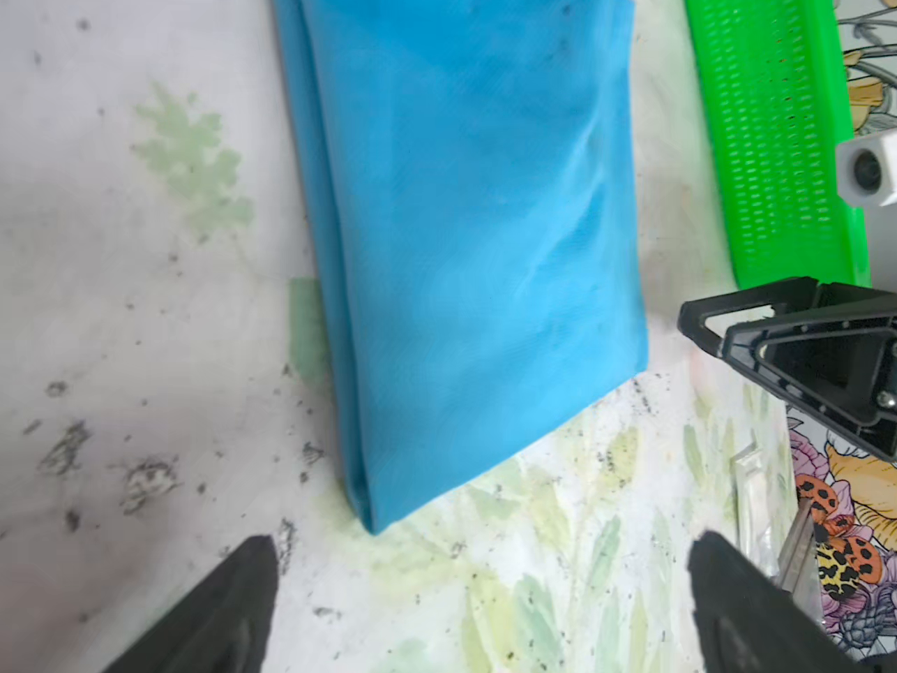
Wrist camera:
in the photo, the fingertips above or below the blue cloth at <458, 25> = Below.
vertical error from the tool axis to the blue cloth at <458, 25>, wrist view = Up 9.3 centimeters.
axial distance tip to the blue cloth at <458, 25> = 9.8 centimeters.
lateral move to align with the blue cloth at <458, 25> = Left 0.9 centimeters.
